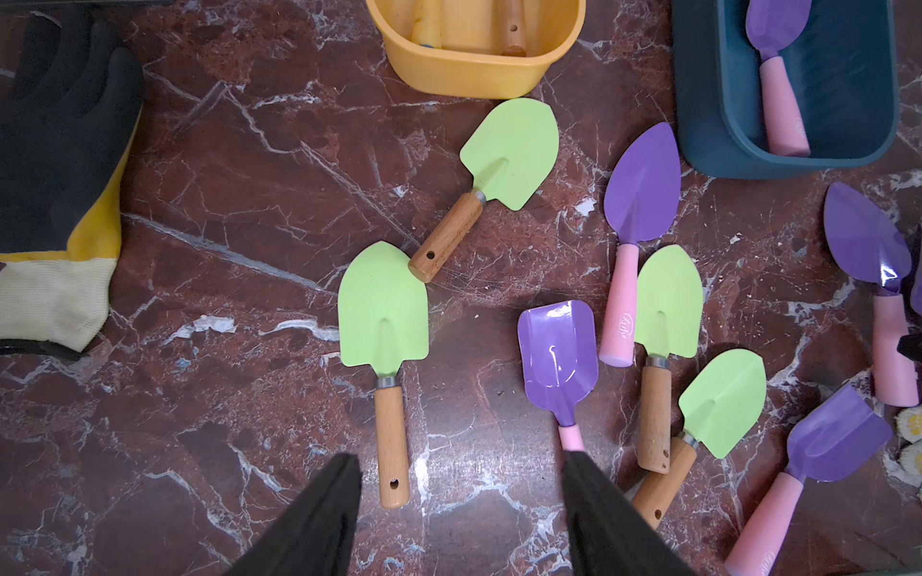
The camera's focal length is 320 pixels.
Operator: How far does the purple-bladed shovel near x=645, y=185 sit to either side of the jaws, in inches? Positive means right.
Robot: 6.9
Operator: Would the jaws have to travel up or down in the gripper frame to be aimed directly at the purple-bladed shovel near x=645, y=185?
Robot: up
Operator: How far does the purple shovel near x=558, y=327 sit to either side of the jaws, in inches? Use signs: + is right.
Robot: 3.3
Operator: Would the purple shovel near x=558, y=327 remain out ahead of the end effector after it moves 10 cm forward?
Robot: yes
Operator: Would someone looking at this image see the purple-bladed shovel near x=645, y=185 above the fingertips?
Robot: yes
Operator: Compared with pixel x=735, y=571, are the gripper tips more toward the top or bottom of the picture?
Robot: top
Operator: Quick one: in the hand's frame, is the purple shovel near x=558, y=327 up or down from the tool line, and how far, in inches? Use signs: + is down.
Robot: 2.6
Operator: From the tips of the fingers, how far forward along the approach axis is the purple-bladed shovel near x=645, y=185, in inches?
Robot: 9.8
